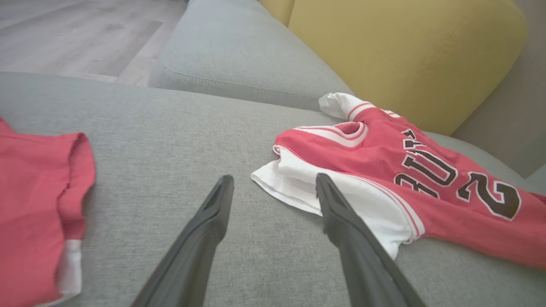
From where this photo was taken, how far away is the surface at 368,80?
[A] 0.645 metres
[B] 1.550 metres
[C] 2.404 metres
[D] 1.000 metres
Answer:
[A]
what's the gap in depth from the surface at 208,181 to the surface at 494,47
[A] 0.428 metres
[B] 0.294 metres
Answer:
[B]
How much distance separates the camera from the surface at 346,248?
[A] 0.050 metres
[B] 0.070 metres
[C] 0.100 metres
Answer:
[B]
Work out how far the surface at 329,28 is from the camera's viewpoint.
[A] 0.577 metres
[B] 0.893 metres
[C] 0.372 metres
Answer:
[B]
